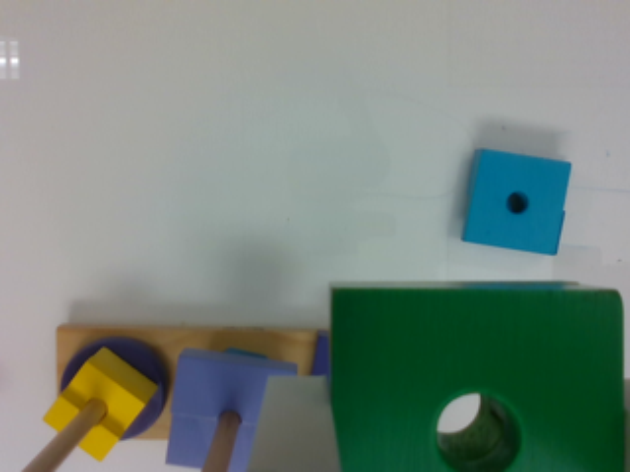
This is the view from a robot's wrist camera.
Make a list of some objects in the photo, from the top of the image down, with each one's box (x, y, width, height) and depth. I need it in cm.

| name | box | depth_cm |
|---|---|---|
| blue square block | [463, 149, 108, 107] | 46.3 |
| wooden peg board | [57, 324, 262, 115] | 46.1 |
| purple round disc | [61, 336, 106, 103] | 44.0 |
| yellow block | [43, 348, 115, 112] | 41.2 |
| blue square block | [167, 348, 130, 124] | 38.9 |

